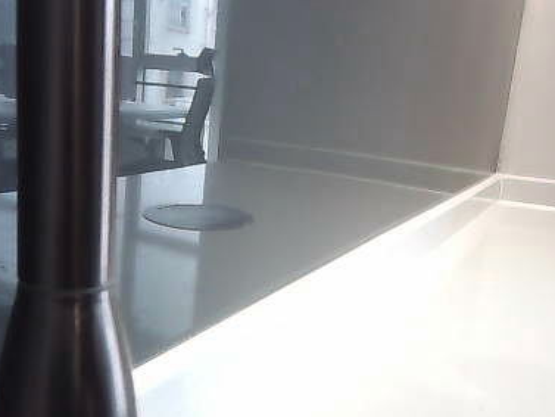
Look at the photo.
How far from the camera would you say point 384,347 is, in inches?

21.1 inches

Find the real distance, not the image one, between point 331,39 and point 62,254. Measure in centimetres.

41.5 centimetres

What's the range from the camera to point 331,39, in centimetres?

53.7 centimetres

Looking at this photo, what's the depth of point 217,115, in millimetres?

397 millimetres

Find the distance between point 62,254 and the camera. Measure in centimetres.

15.9 centimetres

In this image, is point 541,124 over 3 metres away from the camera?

no

